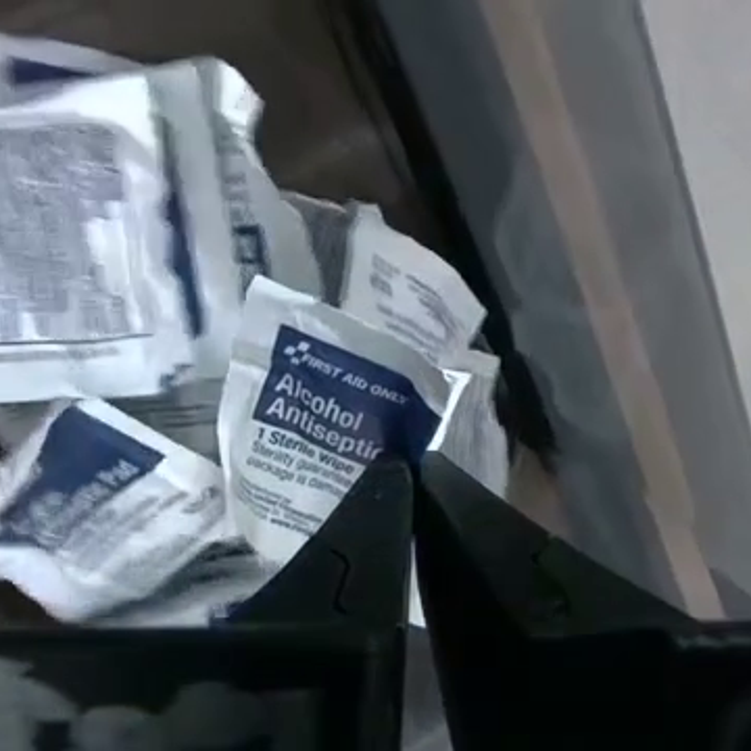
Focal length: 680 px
| width of the white packet seen at x=101, y=518 | 4 cm |
| camera-to-white packet seen at x=101, y=518 distance | 12 cm |
